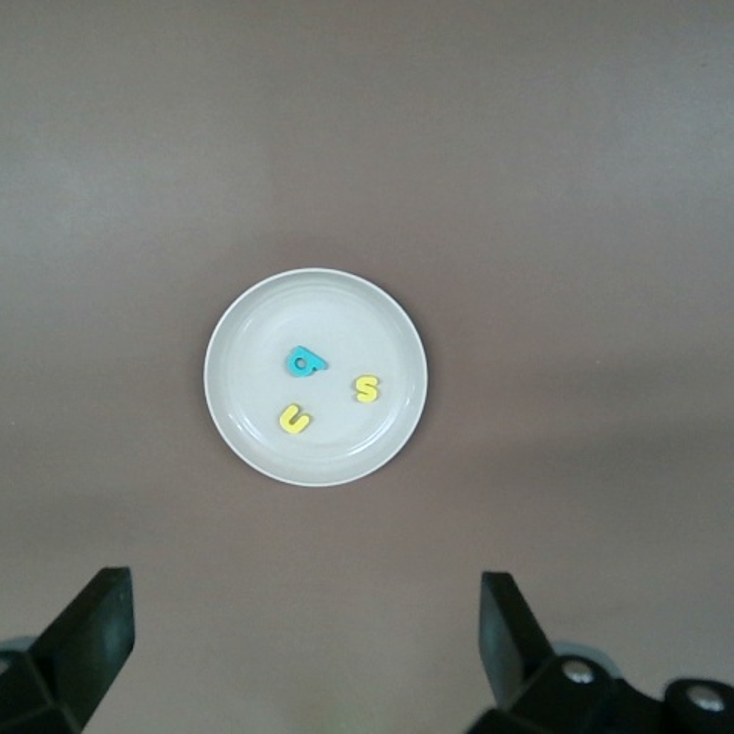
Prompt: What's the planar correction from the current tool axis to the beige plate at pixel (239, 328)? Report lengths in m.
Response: Left: 0.086 metres and up: 0.054 metres.

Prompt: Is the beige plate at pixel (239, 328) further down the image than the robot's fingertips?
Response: No.

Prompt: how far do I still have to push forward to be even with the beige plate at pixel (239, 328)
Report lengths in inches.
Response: Roughly 14.9 inches.

